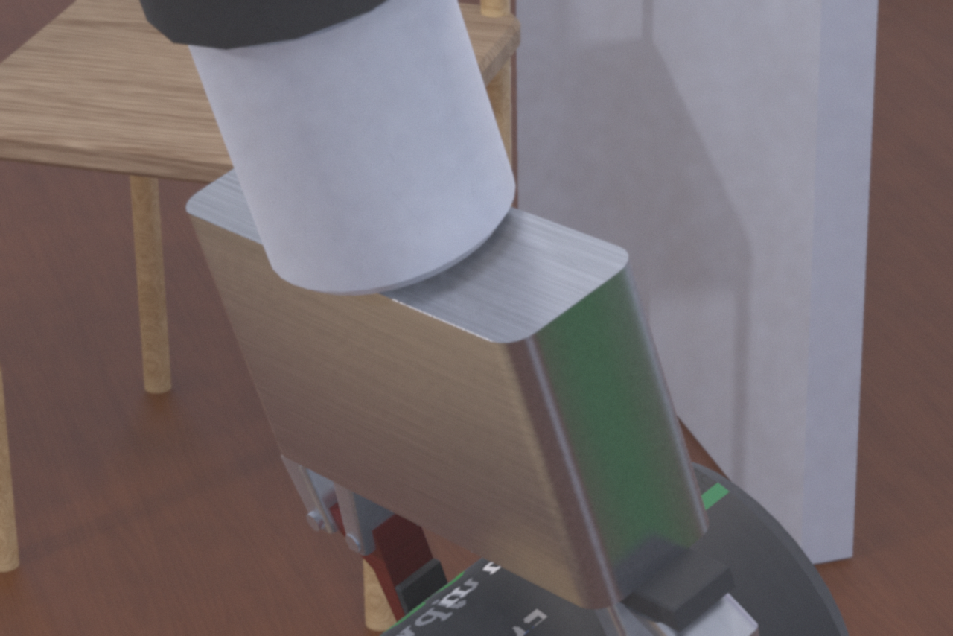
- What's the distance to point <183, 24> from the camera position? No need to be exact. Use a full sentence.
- Point <183, 24> has a depth from the camera of 0.56 meters.
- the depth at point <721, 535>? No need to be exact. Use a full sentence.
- The depth at point <721, 535> is 0.66 meters.
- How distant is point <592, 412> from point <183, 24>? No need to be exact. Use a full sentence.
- A straight line from point <183, 24> to point <592, 412> would be 0.10 meters long.
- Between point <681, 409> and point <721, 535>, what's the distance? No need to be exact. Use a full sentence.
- From point <681, 409> to point <721, 535> it is 2.51 meters.
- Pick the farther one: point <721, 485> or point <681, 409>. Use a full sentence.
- When point <721, 485> and point <681, 409> are compared by camera distance, the farther is point <681, 409>.
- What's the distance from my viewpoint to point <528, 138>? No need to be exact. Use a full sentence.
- Seen from the camera, point <528, 138> lies at a depth of 3.53 meters.
